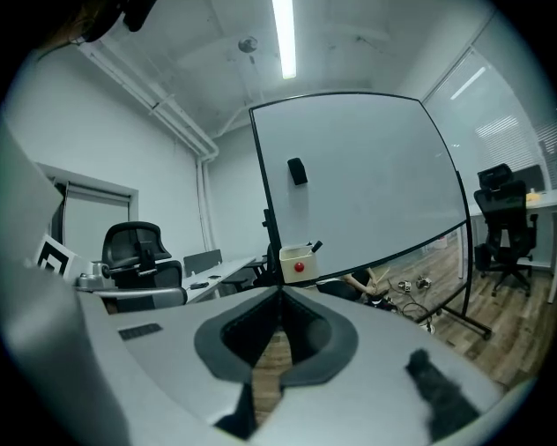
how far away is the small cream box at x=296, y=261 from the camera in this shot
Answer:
That's 41 centimetres.
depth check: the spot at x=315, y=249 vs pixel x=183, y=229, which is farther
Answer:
Pixel x=183, y=229, by depth.
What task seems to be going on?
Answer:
Unclear, perhaps handling items near a whiteboard.
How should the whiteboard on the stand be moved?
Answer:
Hold its frame and roll or shift it slowly, keeping it clear of the things on the floor.
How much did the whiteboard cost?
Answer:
Can't tell from the photo.
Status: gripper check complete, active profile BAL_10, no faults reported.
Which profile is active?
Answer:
The active profile is BAL_10.
